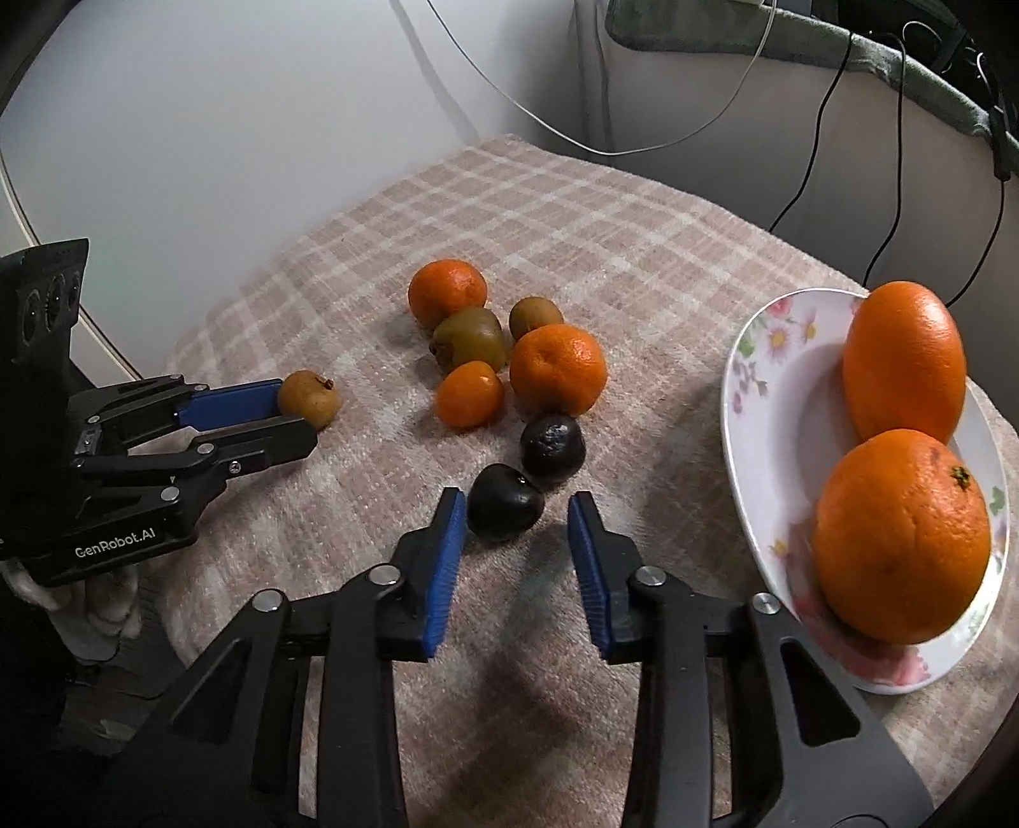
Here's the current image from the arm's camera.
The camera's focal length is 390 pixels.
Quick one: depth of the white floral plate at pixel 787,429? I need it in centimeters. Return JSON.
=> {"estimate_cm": 12.9}
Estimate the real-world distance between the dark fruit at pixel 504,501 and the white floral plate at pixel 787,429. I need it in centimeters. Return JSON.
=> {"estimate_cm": 11.5}
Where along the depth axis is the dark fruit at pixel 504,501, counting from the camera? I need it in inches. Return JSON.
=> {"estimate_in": 4.7}
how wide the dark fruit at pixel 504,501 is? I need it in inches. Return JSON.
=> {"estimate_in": 0.9}
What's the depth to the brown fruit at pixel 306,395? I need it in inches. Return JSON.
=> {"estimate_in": 6.2}
